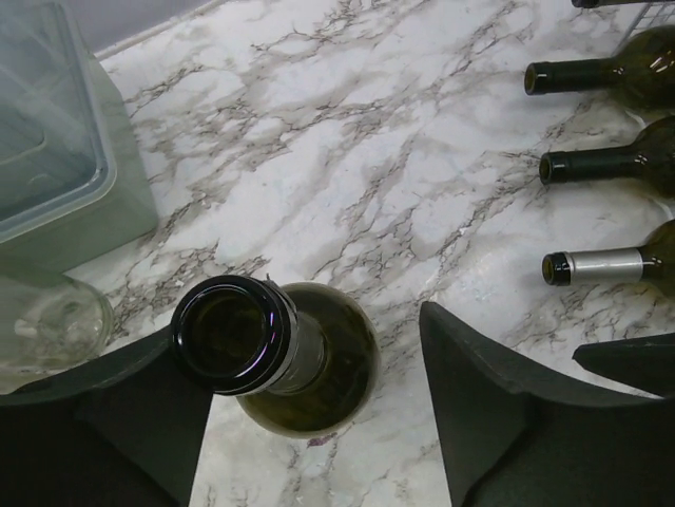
Is it true that the dark green wine bottle near (648, 263) is anywhere but the left half of the image?
Answer:
yes
For an arm entering from the right edge of the camera's view, which of the dark green wine bottle near (648, 263) or the bare marble near (350, 145) is first in line?
Answer:
the dark green wine bottle
If this picture were rotated 90 degrees counterclockwise, which of the bare marble near (350, 145) or the dark green wine bottle near (648, 263) would be further left?
Answer:
the bare marble
If a laser pointer held at the black cap near (556, 269) put its dot on the bare marble near (350, 145), in which direction across the image was it shining, right or left?
Answer:
left
